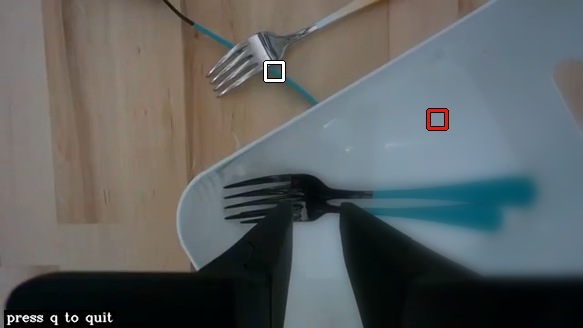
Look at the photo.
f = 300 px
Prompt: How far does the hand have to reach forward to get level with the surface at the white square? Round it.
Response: 11 cm in the pointing direction.

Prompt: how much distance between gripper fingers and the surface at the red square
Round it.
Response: I'd put it at 14 cm.

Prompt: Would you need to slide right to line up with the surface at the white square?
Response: No

